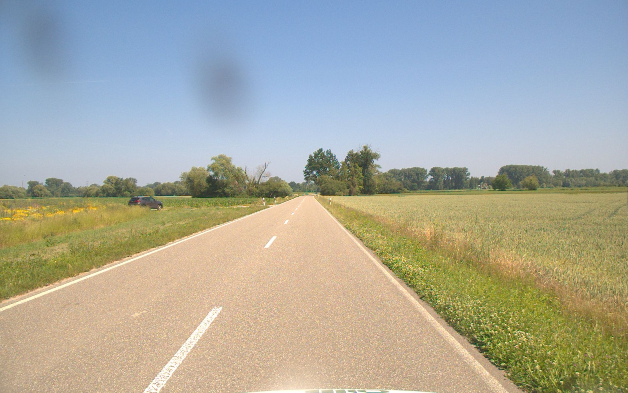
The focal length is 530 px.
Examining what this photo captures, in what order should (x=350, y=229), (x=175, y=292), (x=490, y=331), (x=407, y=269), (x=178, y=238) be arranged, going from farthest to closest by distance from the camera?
1. (x=350, y=229)
2. (x=178, y=238)
3. (x=407, y=269)
4. (x=175, y=292)
5. (x=490, y=331)

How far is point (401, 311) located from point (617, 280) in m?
6.33

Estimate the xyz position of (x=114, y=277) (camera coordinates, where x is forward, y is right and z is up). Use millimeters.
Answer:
(9583, -3703, -1460)

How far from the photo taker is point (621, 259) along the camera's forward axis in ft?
43.0

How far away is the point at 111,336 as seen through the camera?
5.70m

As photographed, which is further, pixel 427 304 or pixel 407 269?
pixel 407 269

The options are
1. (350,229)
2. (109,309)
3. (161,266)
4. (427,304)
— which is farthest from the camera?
(350,229)

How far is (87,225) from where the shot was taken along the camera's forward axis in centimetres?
3246

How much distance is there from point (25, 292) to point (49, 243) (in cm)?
1671

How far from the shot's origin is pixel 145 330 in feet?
19.4

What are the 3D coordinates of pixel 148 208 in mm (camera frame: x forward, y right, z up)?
(56976, -18361, -1535)

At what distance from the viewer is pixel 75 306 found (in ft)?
23.7

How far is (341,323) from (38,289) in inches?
207

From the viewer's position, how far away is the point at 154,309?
6.98m

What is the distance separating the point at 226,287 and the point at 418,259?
3752 millimetres

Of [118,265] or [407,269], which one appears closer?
[407,269]

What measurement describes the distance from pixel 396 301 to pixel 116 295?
165 inches

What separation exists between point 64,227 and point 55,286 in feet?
71.9

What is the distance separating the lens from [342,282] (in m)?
9.24

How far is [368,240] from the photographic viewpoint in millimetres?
16698

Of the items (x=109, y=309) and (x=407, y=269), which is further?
(x=407, y=269)

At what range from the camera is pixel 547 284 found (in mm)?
8511

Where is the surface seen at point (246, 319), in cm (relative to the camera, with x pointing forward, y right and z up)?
(650, -89, -147)
